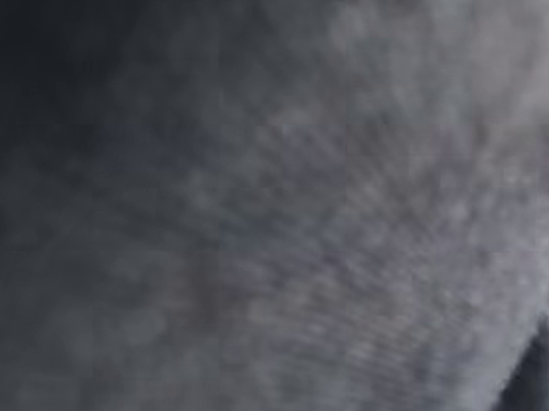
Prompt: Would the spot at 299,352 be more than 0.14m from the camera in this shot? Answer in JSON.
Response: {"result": false}

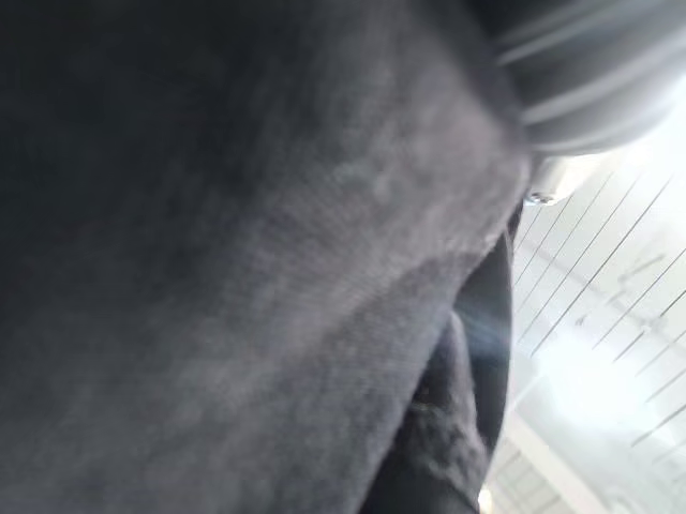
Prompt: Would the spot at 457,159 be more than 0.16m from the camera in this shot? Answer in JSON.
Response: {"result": false}

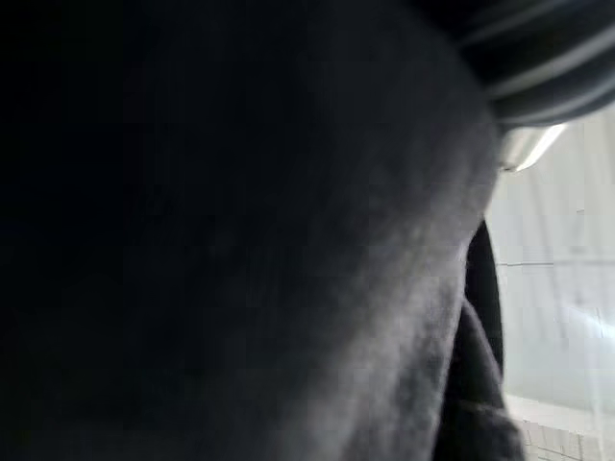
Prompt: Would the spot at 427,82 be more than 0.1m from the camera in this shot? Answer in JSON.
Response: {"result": false}

